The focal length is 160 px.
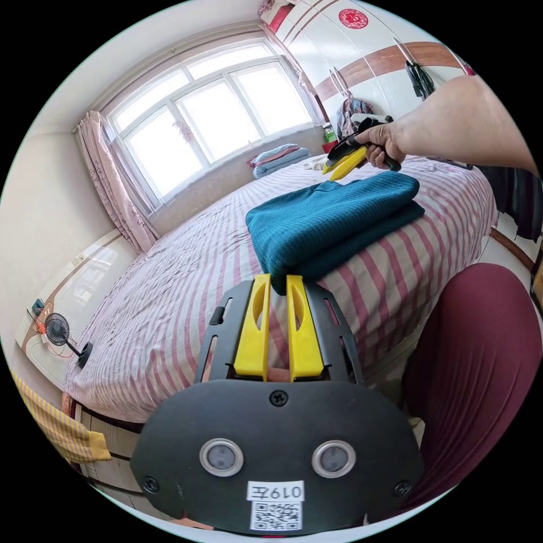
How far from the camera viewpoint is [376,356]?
14.46 inches

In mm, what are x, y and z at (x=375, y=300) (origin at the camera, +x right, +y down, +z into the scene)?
(184, 45, 251)

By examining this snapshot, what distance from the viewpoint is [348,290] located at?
0.256 meters

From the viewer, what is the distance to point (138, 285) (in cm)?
99.2

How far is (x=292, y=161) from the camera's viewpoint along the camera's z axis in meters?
2.012

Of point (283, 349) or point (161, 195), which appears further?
point (161, 195)

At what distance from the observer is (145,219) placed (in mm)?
2426

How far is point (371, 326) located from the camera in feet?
0.868

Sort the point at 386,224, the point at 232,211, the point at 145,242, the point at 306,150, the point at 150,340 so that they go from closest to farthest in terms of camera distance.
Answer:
the point at 386,224 < the point at 150,340 < the point at 232,211 < the point at 306,150 < the point at 145,242

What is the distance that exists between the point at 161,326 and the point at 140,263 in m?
2.069

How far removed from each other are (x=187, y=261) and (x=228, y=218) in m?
0.434

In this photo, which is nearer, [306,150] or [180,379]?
[180,379]

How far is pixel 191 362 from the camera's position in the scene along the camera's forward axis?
0.928ft

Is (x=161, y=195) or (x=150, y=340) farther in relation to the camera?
(x=161, y=195)

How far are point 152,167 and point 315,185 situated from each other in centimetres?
374.0

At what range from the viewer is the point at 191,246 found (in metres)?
0.998

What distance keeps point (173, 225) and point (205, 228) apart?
7.195 ft

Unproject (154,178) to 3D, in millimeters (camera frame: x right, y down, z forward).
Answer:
(-2501, -2018, 2403)

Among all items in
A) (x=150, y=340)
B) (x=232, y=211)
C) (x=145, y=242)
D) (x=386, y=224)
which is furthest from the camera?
(x=145, y=242)

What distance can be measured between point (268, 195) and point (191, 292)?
851mm

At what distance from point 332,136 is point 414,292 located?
3.471m

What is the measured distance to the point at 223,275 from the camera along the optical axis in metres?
0.430

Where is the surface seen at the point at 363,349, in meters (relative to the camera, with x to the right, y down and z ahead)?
(0.197, 0.163, 0.296)
